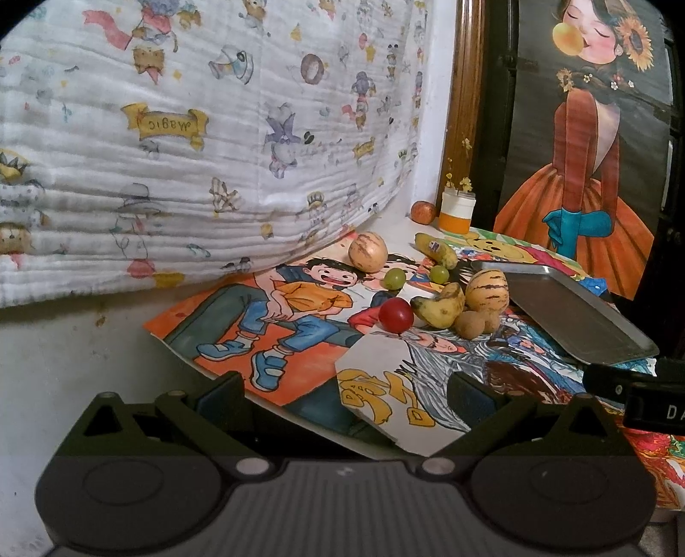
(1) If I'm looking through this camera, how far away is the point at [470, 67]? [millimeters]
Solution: 617
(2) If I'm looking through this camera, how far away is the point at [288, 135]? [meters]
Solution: 0.276
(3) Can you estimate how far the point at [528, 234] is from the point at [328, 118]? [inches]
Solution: 33.1
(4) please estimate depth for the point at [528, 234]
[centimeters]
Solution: 89.2
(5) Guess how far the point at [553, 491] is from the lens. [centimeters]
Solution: 4.3
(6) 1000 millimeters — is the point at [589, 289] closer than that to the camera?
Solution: Yep.
